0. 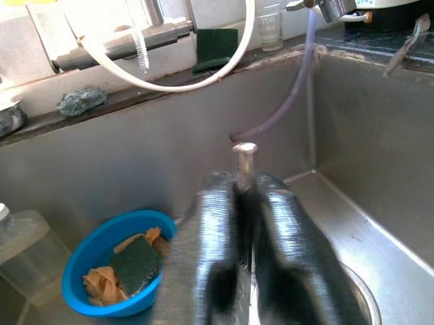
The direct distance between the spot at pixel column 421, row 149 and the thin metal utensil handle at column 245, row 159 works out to 27.0 cm.
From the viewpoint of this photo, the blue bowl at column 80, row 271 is 37.7 cm away.
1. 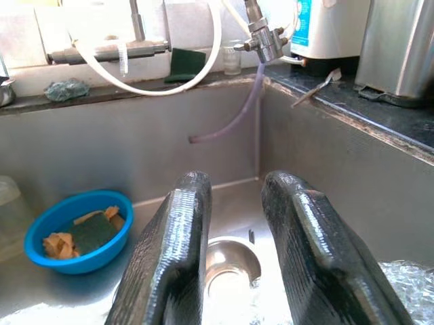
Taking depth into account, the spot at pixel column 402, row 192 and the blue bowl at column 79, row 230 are 47.5 cm apart.
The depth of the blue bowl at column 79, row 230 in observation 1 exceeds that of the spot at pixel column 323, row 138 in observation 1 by 11.7 cm.
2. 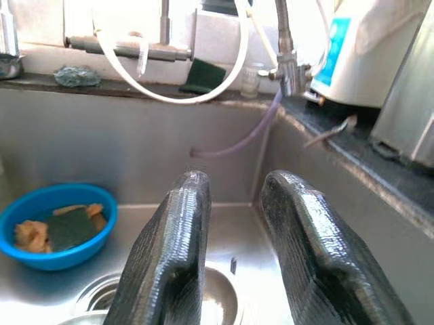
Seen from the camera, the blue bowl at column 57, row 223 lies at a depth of 43.7 cm.
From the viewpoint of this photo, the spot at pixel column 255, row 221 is 54.5 cm away.
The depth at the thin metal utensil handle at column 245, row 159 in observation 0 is 8.2 cm.
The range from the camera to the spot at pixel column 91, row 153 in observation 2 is 46.6 cm.
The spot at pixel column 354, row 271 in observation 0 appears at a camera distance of 33.6 cm.
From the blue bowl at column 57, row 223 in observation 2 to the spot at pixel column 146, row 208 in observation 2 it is 15.3 cm.
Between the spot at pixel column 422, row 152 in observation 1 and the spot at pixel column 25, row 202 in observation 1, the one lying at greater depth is the spot at pixel column 25, row 202 in observation 1.
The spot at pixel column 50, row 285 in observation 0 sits 38.7 cm from the camera.
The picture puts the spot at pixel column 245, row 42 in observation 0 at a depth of 37.5 cm.
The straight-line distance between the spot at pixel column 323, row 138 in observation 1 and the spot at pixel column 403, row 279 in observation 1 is 24.8 cm.
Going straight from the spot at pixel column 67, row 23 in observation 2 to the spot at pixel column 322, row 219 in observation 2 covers 45.9 cm.
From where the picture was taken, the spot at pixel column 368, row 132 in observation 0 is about 33.1 cm away.
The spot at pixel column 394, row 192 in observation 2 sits 25.8 cm from the camera.
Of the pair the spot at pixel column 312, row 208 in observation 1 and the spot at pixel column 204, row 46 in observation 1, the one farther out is the spot at pixel column 204, row 46 in observation 1.
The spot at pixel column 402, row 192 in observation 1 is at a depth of 25.1 cm.
